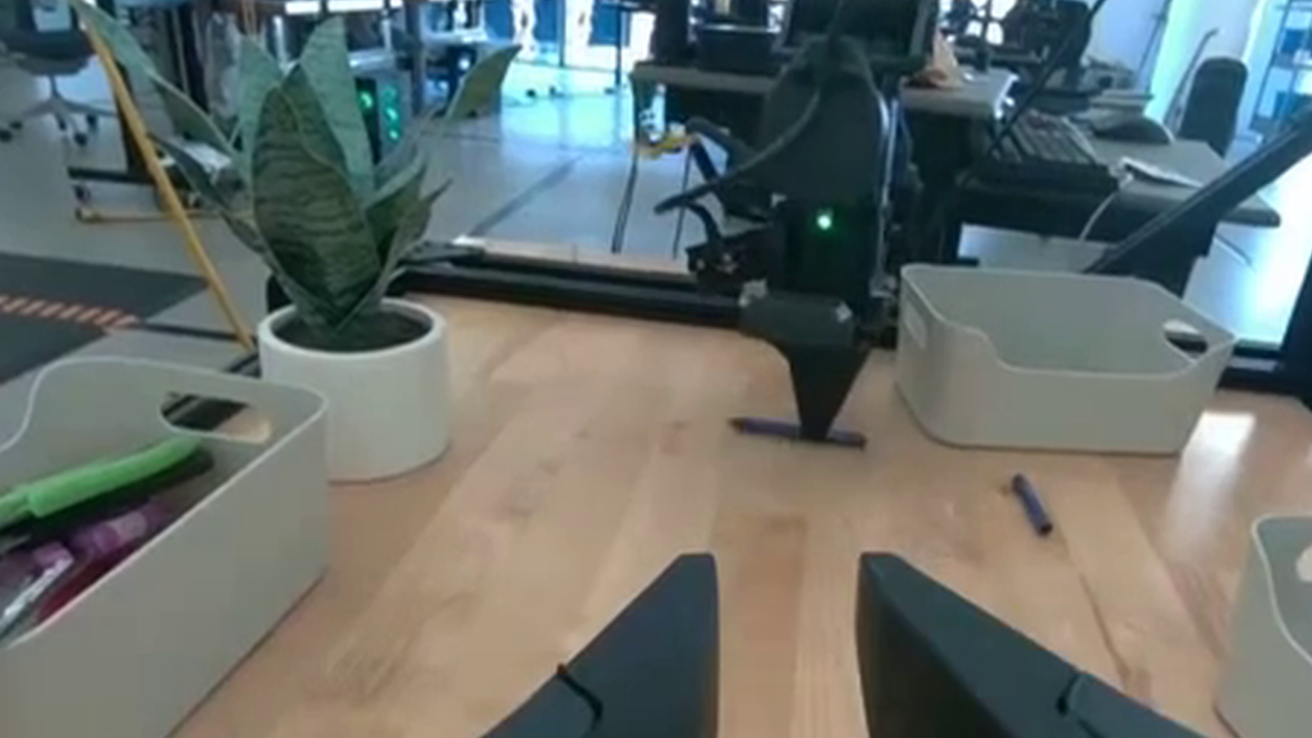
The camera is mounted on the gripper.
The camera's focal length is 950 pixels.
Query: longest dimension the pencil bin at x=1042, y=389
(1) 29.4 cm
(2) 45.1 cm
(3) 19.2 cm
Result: (3) 19.2 cm
